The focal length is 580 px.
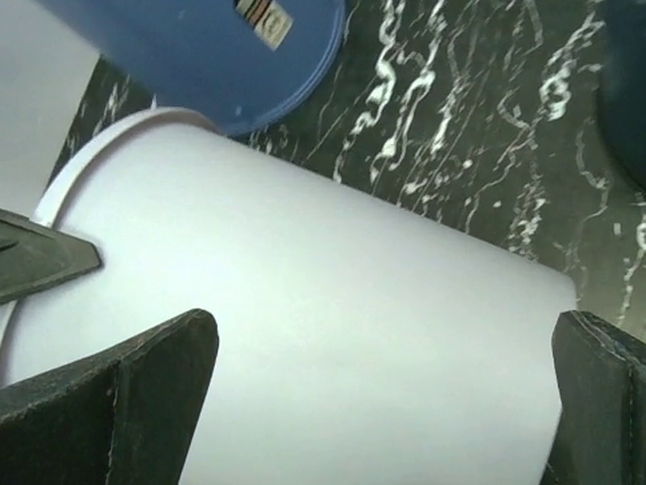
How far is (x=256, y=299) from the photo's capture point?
0.939ft

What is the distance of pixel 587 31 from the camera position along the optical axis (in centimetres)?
49.5

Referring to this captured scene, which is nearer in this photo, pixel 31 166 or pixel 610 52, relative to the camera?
pixel 610 52

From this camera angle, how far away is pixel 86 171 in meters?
0.314

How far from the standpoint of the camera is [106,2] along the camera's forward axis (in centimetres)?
47.3

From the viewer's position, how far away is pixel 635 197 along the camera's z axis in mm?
440

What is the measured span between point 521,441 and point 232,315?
153 mm

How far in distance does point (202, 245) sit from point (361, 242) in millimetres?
79

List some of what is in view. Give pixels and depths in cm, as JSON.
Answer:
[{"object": "container", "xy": [303, 330], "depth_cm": 28.2}]

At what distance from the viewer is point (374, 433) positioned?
0.911ft

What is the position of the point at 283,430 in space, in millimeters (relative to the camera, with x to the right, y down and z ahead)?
(-18, 90, 281)

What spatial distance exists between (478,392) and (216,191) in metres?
0.169

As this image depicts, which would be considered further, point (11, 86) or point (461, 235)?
point (11, 86)

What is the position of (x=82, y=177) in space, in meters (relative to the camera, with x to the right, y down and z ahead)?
(-0.119, -0.033, 0.313)

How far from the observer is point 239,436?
28.5 cm

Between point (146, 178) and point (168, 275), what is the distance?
0.057 m

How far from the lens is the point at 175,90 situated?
0.588 meters

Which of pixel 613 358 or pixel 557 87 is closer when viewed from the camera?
pixel 613 358
